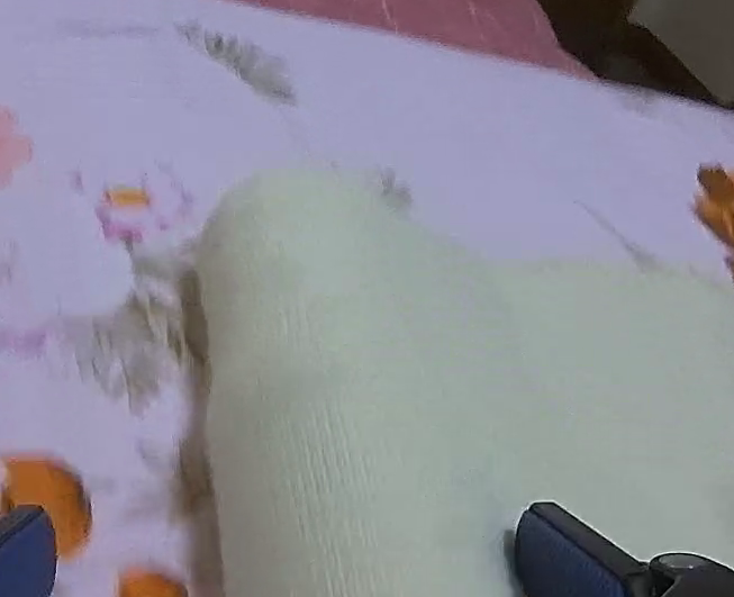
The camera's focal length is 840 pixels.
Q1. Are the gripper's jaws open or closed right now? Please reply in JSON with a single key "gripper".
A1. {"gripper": "open"}

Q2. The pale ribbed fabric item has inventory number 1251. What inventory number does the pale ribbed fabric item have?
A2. The pale ribbed fabric item has inventory number 1251.

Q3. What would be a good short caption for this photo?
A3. Pale ribbed fabric on a floral sheet

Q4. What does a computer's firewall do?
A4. Filters network traffic to block unwanted connections

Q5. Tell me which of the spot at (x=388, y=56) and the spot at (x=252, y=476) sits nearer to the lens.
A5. spot at (x=252, y=476)

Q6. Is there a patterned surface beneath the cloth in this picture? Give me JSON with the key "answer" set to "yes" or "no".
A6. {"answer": "yes"}

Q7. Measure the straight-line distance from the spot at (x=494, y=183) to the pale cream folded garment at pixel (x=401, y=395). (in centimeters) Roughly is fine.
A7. 19

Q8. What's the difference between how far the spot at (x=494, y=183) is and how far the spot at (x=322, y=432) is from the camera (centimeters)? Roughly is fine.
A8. 18

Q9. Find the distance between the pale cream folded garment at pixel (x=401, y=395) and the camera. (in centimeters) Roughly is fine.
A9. 15

